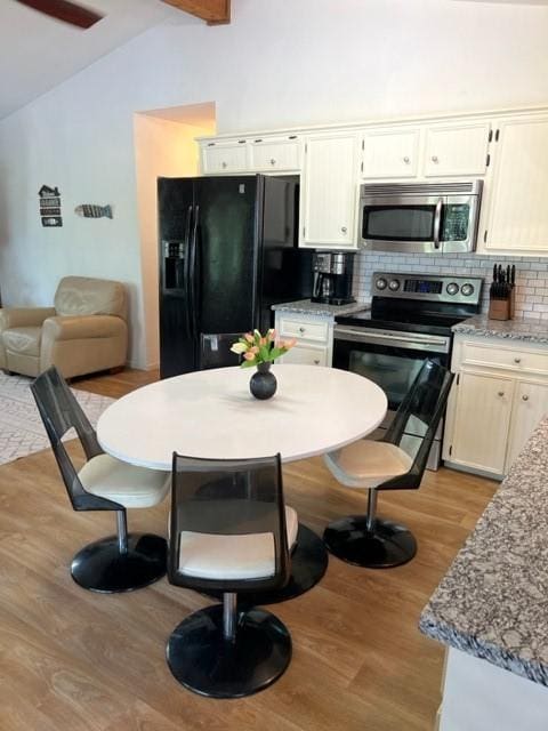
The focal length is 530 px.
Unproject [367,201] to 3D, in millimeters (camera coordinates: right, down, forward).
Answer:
(616, -1084, 3504)

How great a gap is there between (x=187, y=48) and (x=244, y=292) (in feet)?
7.82

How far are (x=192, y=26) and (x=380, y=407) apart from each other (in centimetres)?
396

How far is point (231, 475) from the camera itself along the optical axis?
1.42 meters

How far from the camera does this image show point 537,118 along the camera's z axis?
2906mm

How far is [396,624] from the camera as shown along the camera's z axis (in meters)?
2.07

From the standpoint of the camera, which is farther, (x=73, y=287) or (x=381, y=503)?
(x=73, y=287)

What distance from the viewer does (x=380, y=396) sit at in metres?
2.34

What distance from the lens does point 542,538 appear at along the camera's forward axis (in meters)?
0.97

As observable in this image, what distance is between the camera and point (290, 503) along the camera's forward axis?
2.97 metres

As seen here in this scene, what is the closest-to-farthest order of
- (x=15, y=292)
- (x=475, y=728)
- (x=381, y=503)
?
1. (x=475, y=728)
2. (x=381, y=503)
3. (x=15, y=292)

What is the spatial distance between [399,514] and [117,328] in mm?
3459

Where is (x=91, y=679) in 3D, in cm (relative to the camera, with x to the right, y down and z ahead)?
(-62, 106, 179)

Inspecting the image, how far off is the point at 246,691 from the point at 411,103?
3549 millimetres

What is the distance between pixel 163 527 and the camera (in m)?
2.74

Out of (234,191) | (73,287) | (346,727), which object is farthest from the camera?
(73,287)

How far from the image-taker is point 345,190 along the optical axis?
11.9 feet

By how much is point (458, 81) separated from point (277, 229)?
1.50m

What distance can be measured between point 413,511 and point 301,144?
101 inches

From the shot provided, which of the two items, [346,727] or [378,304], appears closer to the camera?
[346,727]

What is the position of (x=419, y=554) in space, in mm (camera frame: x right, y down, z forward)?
(690, 896, 2510)

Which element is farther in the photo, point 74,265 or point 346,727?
point 74,265

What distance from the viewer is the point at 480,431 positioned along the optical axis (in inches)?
125
